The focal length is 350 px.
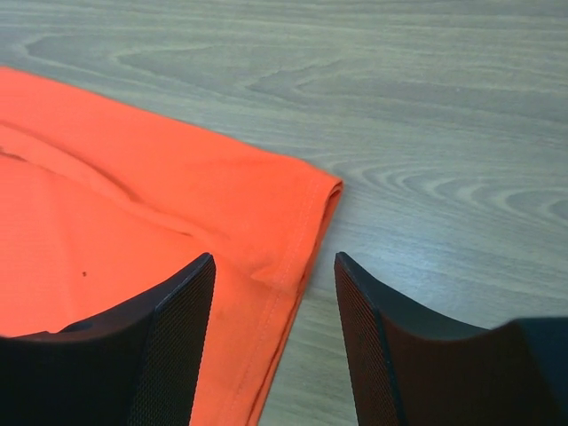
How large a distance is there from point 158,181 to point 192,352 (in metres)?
0.19

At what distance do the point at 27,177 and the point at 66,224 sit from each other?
63mm

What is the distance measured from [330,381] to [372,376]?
0.16 metres

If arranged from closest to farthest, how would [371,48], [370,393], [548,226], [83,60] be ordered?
[370,393]
[548,226]
[371,48]
[83,60]

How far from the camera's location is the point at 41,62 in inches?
13.08

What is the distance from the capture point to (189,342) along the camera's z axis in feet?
0.37

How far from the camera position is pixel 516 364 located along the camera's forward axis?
0.04 m

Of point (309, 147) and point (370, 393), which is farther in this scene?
point (309, 147)

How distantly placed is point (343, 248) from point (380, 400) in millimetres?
169

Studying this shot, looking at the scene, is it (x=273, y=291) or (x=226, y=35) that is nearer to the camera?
(x=273, y=291)

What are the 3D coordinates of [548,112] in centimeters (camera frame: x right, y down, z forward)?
(17.9, -7.1, 23.7)

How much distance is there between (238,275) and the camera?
249mm

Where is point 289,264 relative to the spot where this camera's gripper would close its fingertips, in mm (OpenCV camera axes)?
(8, 13, 84)

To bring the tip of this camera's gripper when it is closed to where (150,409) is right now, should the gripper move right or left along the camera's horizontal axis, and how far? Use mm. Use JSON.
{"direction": "left", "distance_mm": 27}

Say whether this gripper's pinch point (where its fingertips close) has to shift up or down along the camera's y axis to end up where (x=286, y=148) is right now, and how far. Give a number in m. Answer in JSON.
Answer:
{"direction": "up", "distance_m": 0.070}

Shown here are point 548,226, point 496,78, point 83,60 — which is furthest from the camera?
point 83,60

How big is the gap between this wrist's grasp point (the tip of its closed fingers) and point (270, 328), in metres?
0.10

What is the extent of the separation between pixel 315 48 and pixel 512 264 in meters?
0.21

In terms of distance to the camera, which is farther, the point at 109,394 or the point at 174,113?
the point at 174,113

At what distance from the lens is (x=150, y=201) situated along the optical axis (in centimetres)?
27.3

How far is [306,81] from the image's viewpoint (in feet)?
0.90

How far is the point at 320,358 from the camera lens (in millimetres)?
234

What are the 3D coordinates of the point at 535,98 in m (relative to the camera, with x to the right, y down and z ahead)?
(0.173, -0.081, 0.240)

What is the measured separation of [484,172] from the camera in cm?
23.8

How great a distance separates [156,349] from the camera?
0.09 m

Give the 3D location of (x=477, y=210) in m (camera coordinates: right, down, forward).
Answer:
(0.129, -0.003, 0.234)

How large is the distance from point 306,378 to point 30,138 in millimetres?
309
